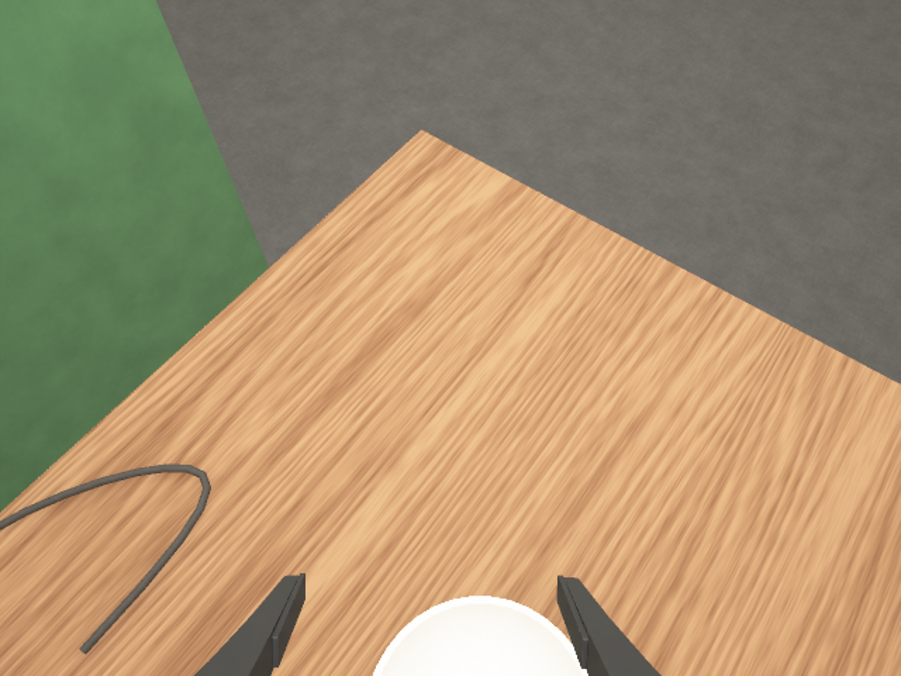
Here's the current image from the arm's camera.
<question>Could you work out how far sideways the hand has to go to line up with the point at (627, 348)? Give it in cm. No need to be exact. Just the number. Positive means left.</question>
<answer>-12</answer>
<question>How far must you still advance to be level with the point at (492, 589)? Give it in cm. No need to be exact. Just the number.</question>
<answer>18</answer>
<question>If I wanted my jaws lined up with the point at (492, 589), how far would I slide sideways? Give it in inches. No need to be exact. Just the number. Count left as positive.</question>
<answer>-1</answer>
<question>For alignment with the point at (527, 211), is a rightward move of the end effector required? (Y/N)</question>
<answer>Y</answer>
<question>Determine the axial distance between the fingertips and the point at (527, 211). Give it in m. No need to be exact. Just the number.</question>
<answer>0.33</answer>
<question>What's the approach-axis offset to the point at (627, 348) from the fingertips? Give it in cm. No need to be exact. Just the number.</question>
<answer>26</answer>
